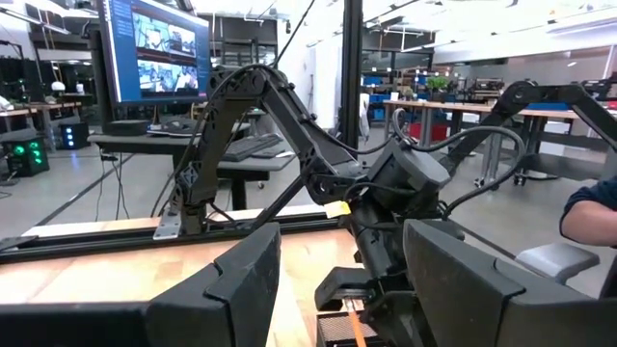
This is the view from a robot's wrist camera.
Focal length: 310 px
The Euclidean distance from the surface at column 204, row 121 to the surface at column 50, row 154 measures 20.2 feet.
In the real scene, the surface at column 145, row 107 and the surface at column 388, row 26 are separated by 17.1 feet, point to point.
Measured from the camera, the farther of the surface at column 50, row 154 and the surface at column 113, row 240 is the surface at column 50, row 154.
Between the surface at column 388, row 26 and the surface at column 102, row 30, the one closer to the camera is the surface at column 102, row 30.
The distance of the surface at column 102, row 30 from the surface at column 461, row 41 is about 19.1 feet.
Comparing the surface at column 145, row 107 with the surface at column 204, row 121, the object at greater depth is the surface at column 145, row 107.
